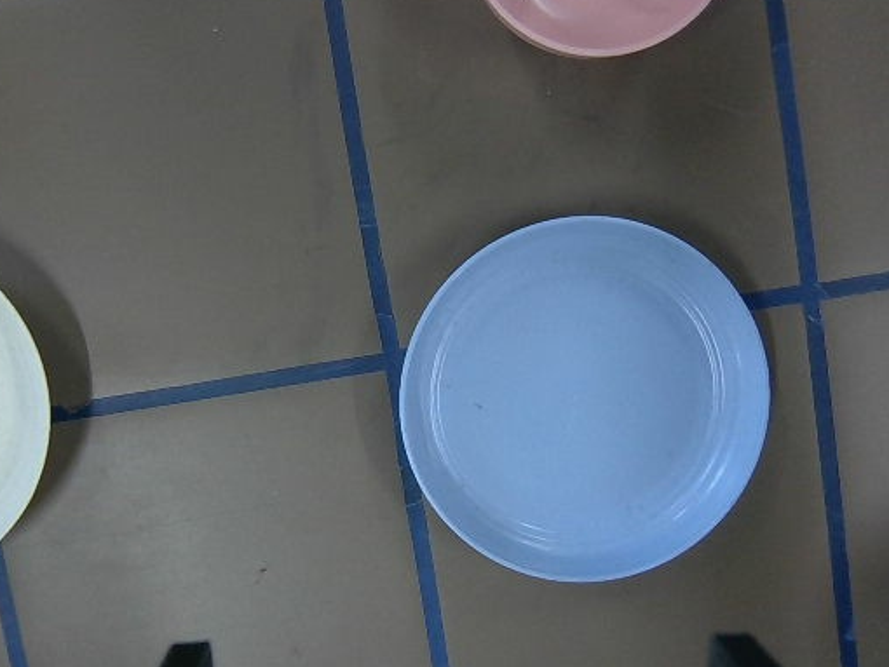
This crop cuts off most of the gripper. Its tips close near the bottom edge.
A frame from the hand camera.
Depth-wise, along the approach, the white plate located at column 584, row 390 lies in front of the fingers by 30.1 cm.
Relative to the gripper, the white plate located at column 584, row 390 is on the right.
